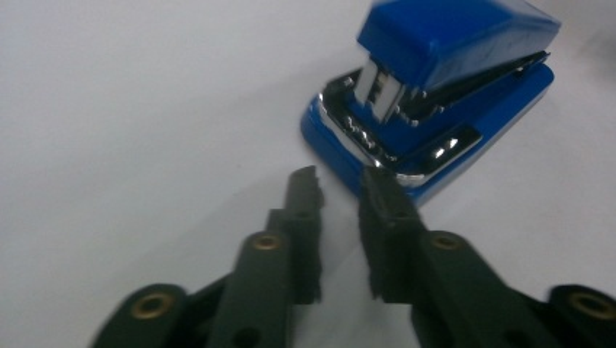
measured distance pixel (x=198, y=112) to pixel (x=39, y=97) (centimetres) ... 6.1
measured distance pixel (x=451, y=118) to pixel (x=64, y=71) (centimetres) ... 16.2
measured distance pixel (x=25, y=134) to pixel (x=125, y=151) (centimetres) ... 3.7
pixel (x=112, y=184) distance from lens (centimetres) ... 11.0
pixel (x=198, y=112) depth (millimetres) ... 131
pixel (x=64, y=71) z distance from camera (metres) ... 0.133
